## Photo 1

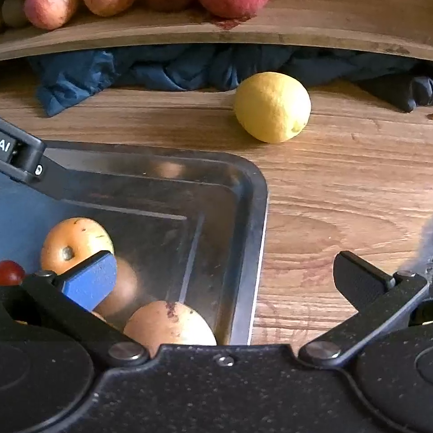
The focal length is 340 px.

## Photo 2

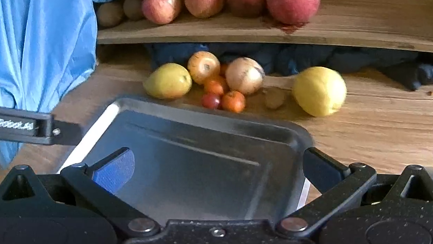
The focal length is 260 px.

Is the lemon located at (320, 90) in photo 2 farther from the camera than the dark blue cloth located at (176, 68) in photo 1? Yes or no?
No
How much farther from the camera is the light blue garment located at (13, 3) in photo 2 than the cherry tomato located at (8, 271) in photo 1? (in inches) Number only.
5.2
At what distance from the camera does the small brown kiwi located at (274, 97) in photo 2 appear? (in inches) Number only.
12.1
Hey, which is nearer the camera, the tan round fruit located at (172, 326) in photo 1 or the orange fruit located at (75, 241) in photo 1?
tan round fruit
